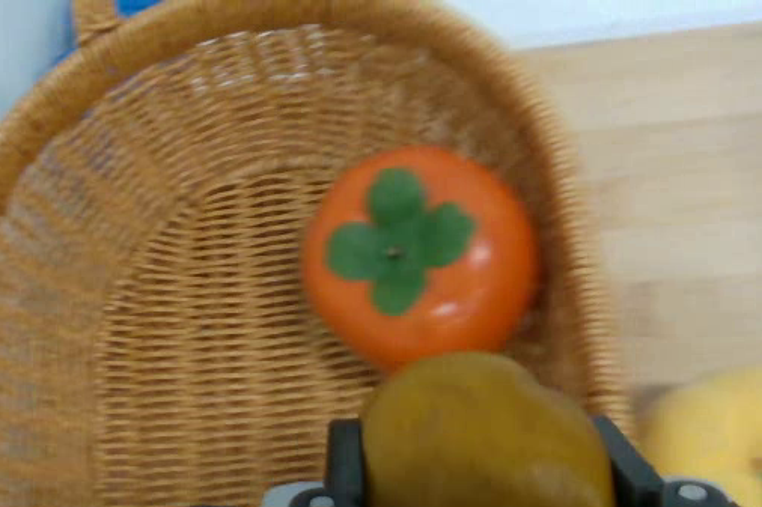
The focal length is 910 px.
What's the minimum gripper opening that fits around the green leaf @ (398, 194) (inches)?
0.8 in

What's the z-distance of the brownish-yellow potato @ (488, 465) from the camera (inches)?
6.2 in

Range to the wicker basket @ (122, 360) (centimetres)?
41.3 cm

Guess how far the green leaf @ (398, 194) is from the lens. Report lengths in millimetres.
325 mm

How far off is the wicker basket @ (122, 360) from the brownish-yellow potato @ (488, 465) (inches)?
11.1 in

